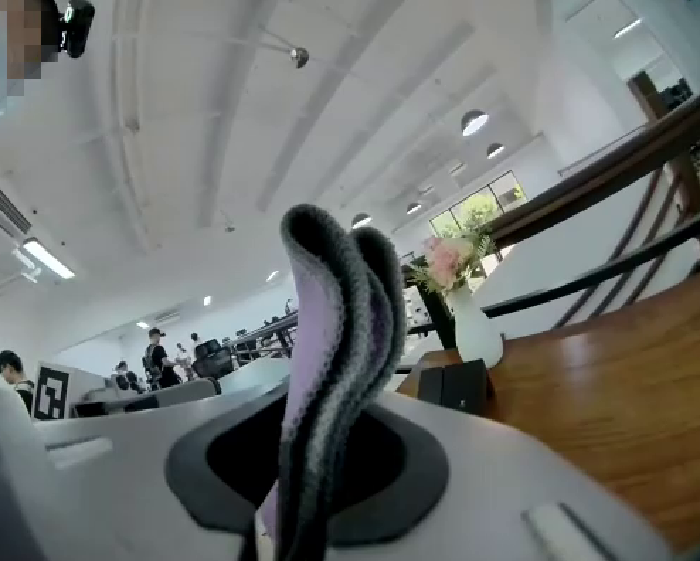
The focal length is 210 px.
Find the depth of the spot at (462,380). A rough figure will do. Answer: 36 cm
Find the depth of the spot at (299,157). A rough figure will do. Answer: 414 cm
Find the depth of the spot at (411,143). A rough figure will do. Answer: 494 cm
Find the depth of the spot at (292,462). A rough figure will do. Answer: 7 cm
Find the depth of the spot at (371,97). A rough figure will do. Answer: 340 cm
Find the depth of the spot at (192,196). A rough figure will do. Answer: 325 cm
